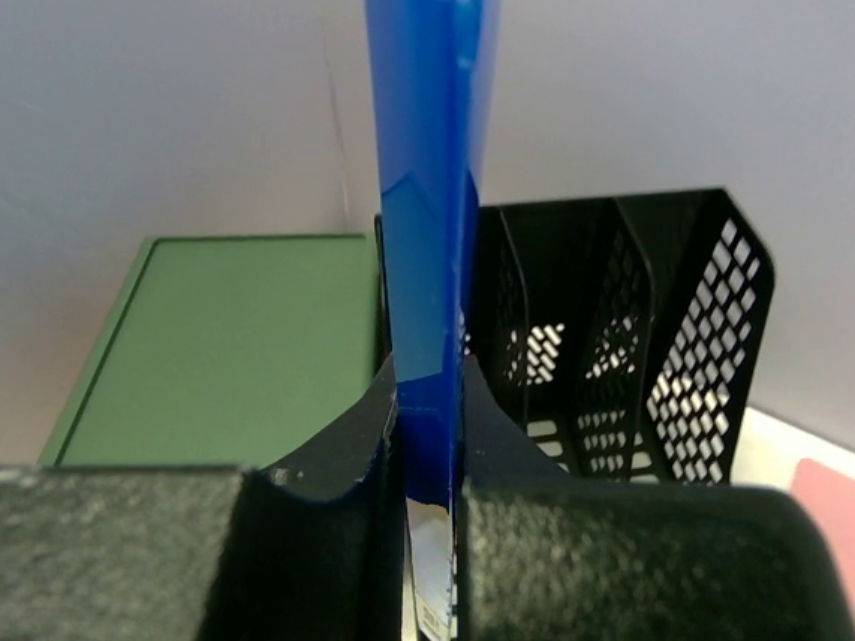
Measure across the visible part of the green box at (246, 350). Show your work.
Real span: about 18.0 cm
Edges: (92, 350), (373, 350)
Span in pixels = 373 - 92 = 281 px
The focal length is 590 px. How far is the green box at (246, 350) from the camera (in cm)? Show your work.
Distance = focal length * real span / span in pixels = 590 * 18.0 / 281 = 37.8 cm
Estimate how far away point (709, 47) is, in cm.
41.6
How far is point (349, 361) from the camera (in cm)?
37.4
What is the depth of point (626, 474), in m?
0.47
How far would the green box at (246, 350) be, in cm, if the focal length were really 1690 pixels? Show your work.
Distance = focal length * real span / span in pixels = 1690 * 18.0 / 281 = 108.3 cm
